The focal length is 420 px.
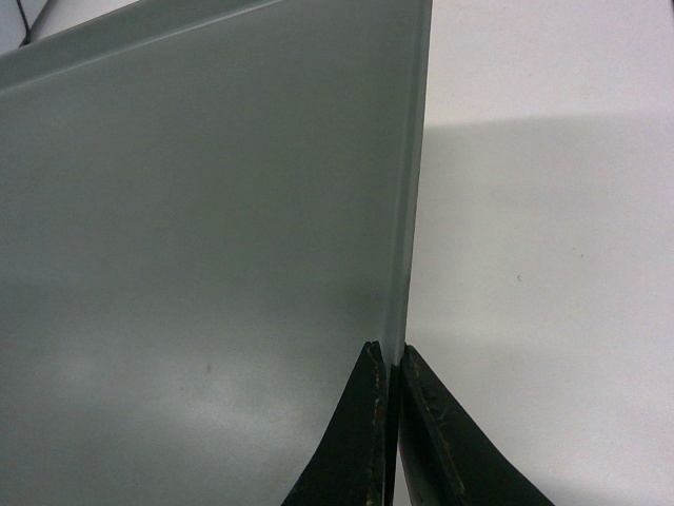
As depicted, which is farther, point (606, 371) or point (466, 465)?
point (606, 371)

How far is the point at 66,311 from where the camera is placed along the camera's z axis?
0.159 m

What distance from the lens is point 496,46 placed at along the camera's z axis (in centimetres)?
33.6

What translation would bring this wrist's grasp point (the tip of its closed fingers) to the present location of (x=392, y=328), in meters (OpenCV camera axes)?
(0.003, -0.006, 0.000)

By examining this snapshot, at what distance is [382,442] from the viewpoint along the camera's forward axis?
0.225 feet

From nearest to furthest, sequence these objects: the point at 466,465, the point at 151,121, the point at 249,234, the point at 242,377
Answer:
the point at 466,465, the point at 242,377, the point at 249,234, the point at 151,121

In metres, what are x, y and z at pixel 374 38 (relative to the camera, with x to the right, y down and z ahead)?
(0.011, -0.080, 0.152)

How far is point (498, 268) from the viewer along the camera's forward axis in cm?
25.5

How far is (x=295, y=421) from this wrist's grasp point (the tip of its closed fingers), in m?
0.030

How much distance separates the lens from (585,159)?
0.272m

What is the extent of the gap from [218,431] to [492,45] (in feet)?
1.142

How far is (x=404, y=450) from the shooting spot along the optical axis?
0.086 meters

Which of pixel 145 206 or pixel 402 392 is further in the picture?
pixel 145 206

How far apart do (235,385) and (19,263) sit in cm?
13.8

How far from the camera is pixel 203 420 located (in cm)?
11.8

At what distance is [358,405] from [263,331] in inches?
2.03

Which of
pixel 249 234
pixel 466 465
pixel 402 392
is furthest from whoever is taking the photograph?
pixel 249 234

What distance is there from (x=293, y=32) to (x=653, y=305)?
8.84 inches

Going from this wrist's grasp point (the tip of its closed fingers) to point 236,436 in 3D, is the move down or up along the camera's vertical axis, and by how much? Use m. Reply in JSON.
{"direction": "down", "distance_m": 0.025}

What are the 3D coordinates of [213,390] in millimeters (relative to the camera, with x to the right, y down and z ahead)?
(-37, 37, 120)

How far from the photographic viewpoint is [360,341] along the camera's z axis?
11.0 cm

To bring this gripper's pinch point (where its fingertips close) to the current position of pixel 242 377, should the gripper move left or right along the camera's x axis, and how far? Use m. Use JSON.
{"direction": "left", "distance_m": 0.037}

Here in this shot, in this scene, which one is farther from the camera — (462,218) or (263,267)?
(462,218)

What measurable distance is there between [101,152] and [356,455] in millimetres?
186

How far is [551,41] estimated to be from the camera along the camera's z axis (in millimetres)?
322

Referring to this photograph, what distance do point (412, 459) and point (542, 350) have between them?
0.570 ft

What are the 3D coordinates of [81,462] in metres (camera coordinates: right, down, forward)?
(-0.084, 0.065, 0.133)
